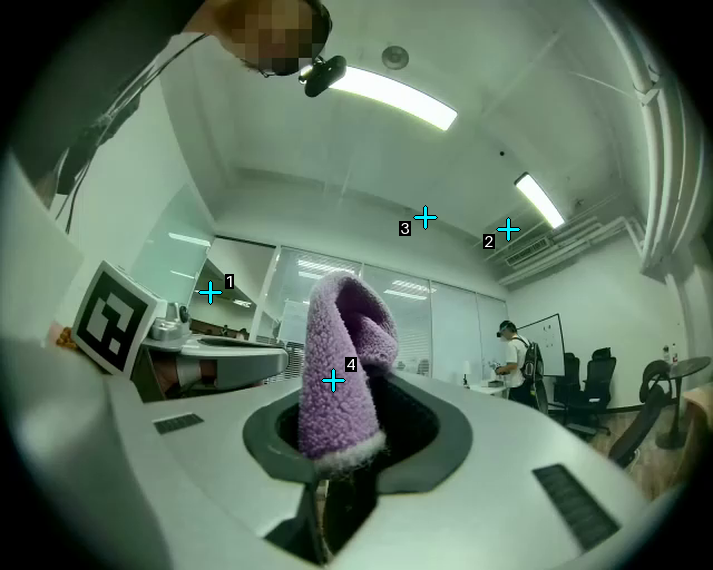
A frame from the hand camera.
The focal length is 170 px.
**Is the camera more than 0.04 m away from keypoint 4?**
yes

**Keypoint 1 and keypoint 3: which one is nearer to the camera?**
keypoint 1

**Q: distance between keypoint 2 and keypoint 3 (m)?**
It's about 1.63 m.

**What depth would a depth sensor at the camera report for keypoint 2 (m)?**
Looks like 2.42 m.

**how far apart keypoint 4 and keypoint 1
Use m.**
I get 2.72 m.

